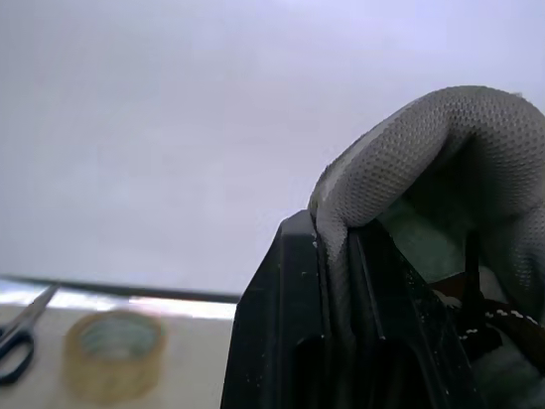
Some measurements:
[INFO] farther from camera (the spot at pixel x=316, y=312 vs the spot at pixel x=134, y=339): spot at pixel x=134, y=339
[INFO] which farther the spot at pixel x=385, y=193 vs the spot at pixel x=16, y=322: spot at pixel x=16, y=322
[INFO] measured distance the spot at pixel x=316, y=312 to the spot at pixel x=385, y=193 (mm): 26
[INFO] depth reading for the spot at pixel x=499, y=274 (mm): 86
[INFO] the spot at pixel x=353, y=404 depth value (mm): 67
[INFO] lens-to-spot at pixel x=522, y=175 distance (mm): 71
